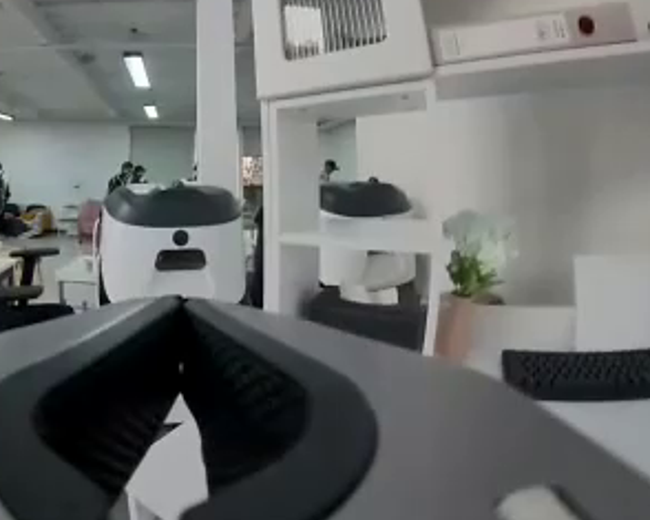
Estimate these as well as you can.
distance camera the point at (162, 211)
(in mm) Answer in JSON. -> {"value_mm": 987}
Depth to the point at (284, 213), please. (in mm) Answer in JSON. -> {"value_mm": 625}
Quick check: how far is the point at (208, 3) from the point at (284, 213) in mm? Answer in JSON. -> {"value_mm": 1673}
